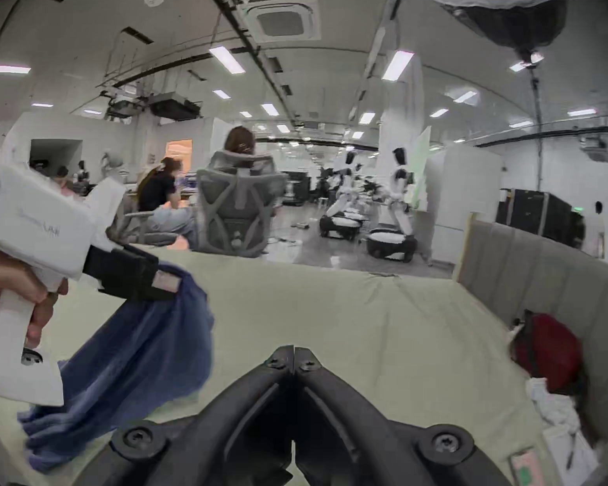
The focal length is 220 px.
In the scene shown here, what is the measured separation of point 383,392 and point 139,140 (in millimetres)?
8545

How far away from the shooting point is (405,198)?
113.10 inches

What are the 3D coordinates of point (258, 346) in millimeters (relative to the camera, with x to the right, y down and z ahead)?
(-110, 249, 488)

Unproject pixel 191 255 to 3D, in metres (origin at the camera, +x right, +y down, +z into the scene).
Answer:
(-0.578, 0.063, 1.046)

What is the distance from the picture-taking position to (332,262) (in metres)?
2.632

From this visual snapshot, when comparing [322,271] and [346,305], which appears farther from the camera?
[322,271]

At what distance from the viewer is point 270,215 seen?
1.394 m

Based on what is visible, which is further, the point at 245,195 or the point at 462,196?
the point at 462,196

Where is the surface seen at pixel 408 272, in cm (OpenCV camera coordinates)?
(125.7, 35.0, 248.3)

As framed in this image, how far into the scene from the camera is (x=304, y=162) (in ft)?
24.572

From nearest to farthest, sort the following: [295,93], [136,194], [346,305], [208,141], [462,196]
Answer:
[346,305], [136,194], [462,196], [208,141], [295,93]

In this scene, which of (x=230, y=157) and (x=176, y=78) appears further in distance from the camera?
(x=176, y=78)

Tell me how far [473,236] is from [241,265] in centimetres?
113.7

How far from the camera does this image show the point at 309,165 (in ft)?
24.544

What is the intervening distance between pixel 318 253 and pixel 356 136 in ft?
20.109

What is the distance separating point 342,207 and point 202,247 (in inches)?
113.91

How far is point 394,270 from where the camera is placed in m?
2.528

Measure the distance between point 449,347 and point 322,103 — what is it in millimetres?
8682

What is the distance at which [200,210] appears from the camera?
1232 millimetres

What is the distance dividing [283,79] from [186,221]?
277.35 inches

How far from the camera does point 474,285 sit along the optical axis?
2.734 ft

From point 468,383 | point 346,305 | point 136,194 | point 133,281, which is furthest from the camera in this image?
point 136,194

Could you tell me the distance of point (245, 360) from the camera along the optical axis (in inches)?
17.19
